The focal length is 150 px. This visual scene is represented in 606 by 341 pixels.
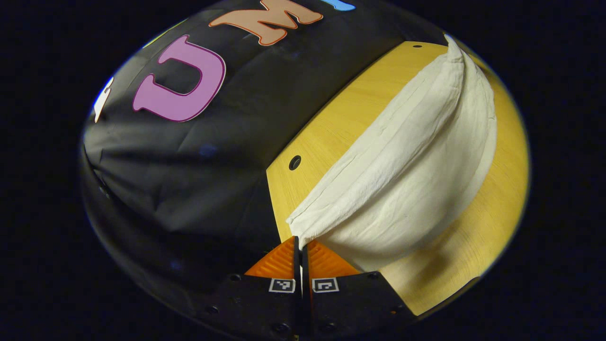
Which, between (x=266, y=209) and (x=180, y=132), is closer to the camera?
(x=180, y=132)

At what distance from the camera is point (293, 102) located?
456mm

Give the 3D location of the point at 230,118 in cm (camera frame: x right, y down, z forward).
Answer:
(-22.3, -19.6, 40.4)

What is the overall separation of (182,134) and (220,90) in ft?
0.634

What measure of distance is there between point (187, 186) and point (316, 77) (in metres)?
0.613

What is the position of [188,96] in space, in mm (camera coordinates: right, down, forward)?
(-331, -254, 289)

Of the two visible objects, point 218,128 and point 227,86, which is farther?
point 218,128

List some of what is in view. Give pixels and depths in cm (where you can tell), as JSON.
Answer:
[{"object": "table", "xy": [331, 123], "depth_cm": 44.0}, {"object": "trousers", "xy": [407, 161]}]

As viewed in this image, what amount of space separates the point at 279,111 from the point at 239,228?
1.880ft

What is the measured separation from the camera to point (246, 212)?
0.593 m

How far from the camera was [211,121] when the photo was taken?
37.8cm

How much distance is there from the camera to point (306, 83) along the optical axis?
419 mm

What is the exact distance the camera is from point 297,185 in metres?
0.414

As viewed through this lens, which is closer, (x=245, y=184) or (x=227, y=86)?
(x=227, y=86)

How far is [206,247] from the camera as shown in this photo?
1.538 ft

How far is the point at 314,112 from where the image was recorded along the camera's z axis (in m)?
0.515

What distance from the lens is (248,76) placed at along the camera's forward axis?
1.105ft

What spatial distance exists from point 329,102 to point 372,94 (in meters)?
0.181
